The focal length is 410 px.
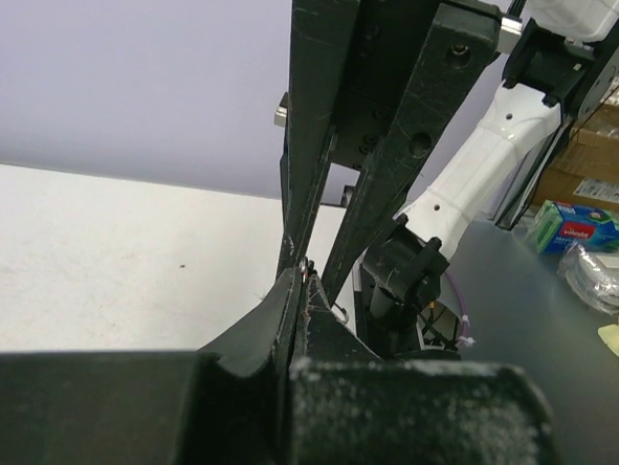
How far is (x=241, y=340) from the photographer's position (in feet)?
0.277

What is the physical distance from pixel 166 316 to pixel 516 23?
0.473 m

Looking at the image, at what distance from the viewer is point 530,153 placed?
68.4cm

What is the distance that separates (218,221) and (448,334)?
1.255 ft

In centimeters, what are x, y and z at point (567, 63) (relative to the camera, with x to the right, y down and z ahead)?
(25.1, -16.5, 39.4)

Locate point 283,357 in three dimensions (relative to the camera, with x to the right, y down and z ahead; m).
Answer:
(-0.005, 0.023, 0.076)

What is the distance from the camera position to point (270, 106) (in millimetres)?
682

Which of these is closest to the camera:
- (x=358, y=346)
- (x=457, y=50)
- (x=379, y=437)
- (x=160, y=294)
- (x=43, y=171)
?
(x=379, y=437)

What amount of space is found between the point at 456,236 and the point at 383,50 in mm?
333

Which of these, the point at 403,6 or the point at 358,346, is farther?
the point at 403,6

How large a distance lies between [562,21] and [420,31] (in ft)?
0.934

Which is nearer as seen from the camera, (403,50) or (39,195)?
(403,50)

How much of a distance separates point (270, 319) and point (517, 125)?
40.5 centimetres

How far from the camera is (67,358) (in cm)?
3.4

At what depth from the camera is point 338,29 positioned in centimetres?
13.3

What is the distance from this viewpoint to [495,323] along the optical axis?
1.886 ft

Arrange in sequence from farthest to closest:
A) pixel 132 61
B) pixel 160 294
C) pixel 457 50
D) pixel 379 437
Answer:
pixel 132 61
pixel 160 294
pixel 457 50
pixel 379 437

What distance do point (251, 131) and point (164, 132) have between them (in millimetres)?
151

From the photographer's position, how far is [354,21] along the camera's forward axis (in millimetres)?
131

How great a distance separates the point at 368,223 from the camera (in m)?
0.166

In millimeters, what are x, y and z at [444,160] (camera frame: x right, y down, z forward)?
(250, -133, 758)

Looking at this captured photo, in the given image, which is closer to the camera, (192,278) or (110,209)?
(192,278)

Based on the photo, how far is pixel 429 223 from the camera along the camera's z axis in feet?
1.424
